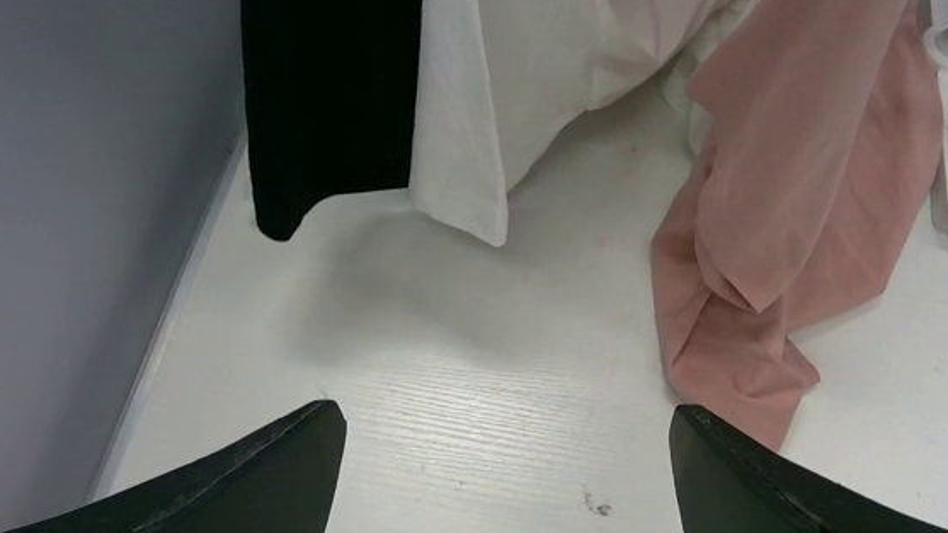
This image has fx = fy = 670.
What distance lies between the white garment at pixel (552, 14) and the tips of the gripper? 24.2 cm.
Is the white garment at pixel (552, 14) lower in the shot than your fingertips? No.
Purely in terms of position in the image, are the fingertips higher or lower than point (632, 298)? Lower.
